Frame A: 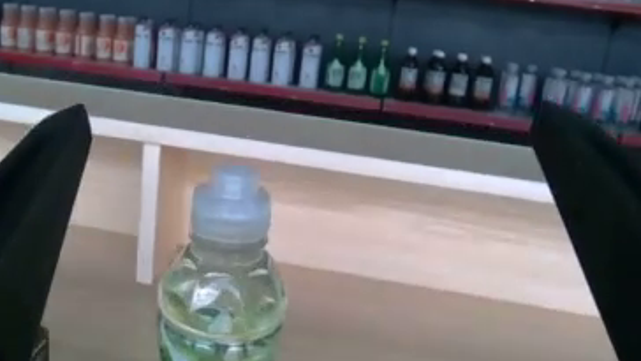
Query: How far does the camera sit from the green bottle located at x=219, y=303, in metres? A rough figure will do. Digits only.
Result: 0.25
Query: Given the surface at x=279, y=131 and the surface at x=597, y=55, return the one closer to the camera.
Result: surface at x=279, y=131
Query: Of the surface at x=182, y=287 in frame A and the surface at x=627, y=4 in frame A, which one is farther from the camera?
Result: surface at x=627, y=4 in frame A
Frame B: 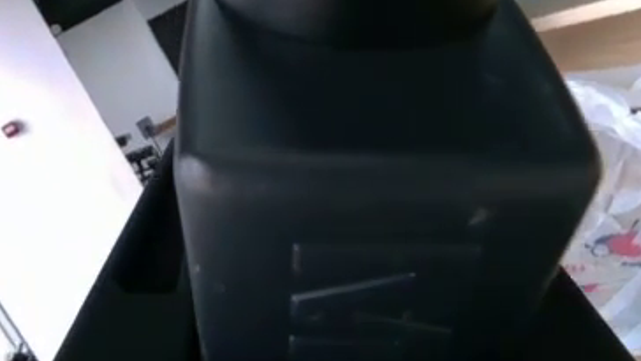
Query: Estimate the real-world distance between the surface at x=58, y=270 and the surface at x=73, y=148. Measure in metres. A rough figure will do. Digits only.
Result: 0.74
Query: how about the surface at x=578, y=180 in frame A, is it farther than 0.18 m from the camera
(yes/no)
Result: No
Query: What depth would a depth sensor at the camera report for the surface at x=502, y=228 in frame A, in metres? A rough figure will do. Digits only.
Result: 0.63
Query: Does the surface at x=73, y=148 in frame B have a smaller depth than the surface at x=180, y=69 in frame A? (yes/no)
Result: No
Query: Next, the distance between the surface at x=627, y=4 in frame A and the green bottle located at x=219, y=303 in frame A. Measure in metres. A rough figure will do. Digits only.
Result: 2.00
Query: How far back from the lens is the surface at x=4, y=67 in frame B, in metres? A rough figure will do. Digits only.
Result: 3.17
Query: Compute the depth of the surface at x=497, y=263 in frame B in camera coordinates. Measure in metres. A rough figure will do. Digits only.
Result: 0.06
